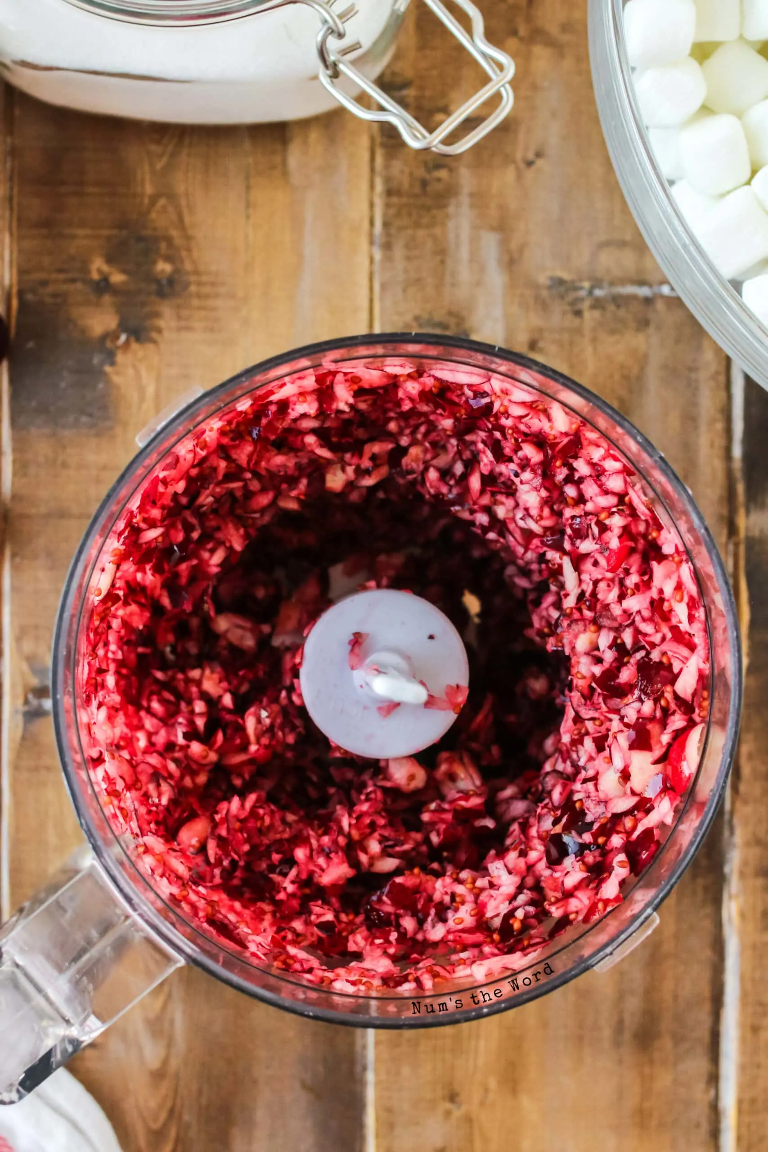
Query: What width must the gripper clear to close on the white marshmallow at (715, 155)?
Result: 1.2 cm.
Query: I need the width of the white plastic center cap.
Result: 3.2 cm.
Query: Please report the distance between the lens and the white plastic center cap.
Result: 28.8 cm.
